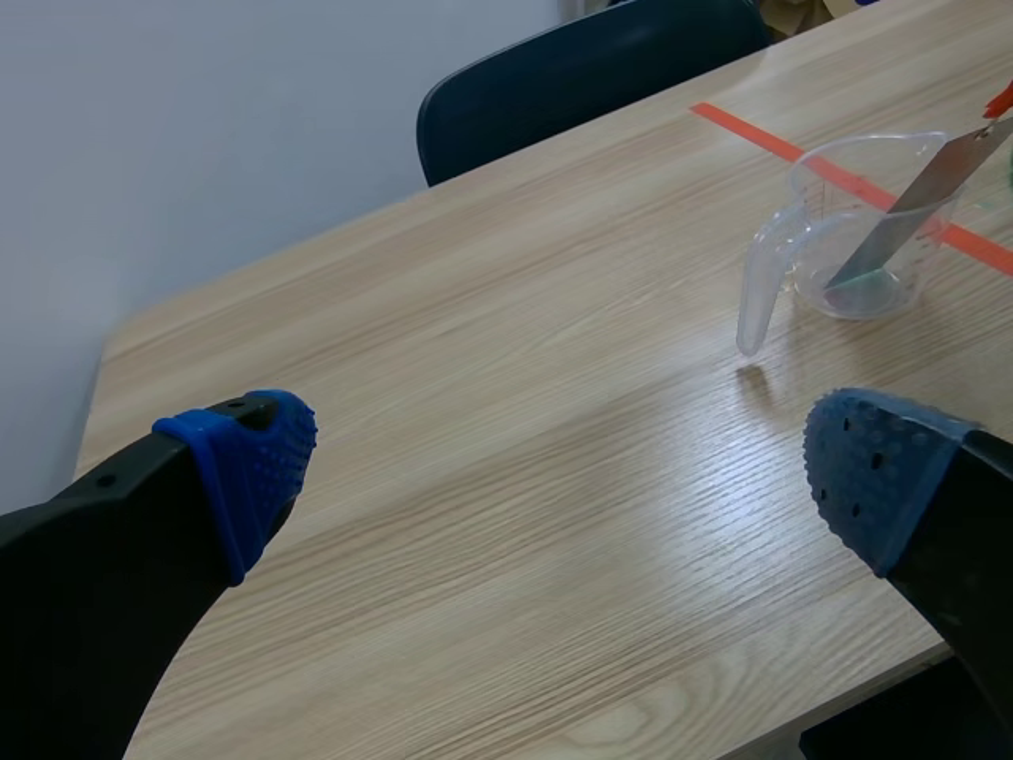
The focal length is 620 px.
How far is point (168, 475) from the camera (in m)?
0.08
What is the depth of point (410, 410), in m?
0.45
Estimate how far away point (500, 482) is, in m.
0.39
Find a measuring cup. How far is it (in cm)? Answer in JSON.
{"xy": [846, 182], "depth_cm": 39.9}
